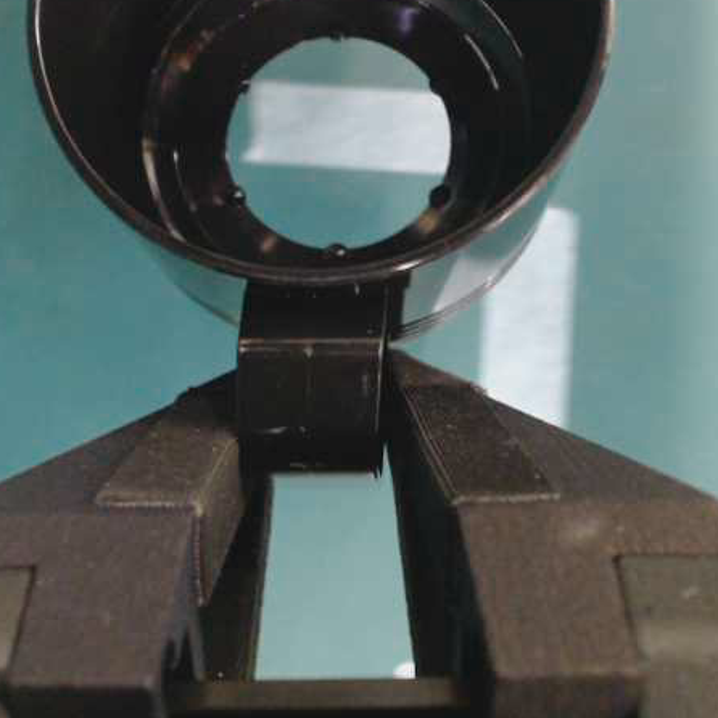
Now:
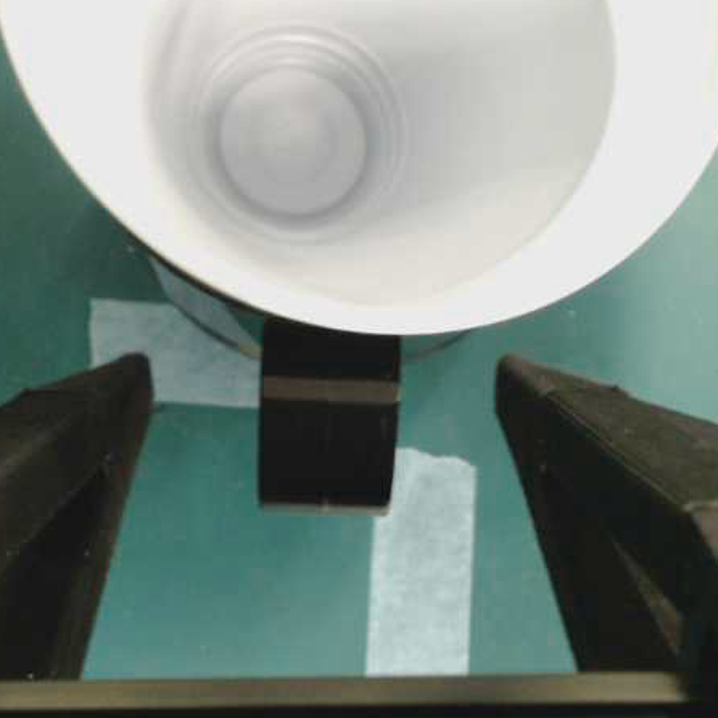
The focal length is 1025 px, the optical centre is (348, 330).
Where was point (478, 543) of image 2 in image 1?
[577, 277]
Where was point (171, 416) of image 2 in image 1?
[323, 172]
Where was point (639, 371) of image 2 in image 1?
[716, 136]
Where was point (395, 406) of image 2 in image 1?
moved
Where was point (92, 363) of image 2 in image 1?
[257, 129]
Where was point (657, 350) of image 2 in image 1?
out of view
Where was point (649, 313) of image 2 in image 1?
out of view
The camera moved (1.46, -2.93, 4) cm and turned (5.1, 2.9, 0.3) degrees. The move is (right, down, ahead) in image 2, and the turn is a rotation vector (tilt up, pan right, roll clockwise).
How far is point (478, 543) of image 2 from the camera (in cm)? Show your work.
In image 1: (577, 277)
Lens distortion: small
Corrected for the turn = (577, 277) rotated by (-5.1, -2.9, -0.3) degrees = (523, 367)
Disparity in y = 367 - 543 = -176 px
Pixels from centre = 367 - 330 = 37 px
Depth = (focal length * move down - pixels from centre * move ahead) / disparity = (1025 * (-2.93) - 37 * 4) / (-176) = (-3003.25 - 148) / (-176) = -3151.25 / (-176) = 17.9 cm
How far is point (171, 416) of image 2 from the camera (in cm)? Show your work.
In image 1: (323, 172)
Lens distortion: small
Corrected for the turn = (323, 172) rotated by (-5.1, -2.9, -0.3) degrees = (271, 264)
Disparity in y = 264 - 416 = -152 px
Pixels from centre = 264 - 330 = -66 px
Depth = (focal length * move down - pixels from centre * move ahead) / disparity = (1025 * (-2.93) - (-66) * 4) / (-152) = (-3003.25 - (-264)) / (-152) = -2739.25 / (-152) = 18.0 cm
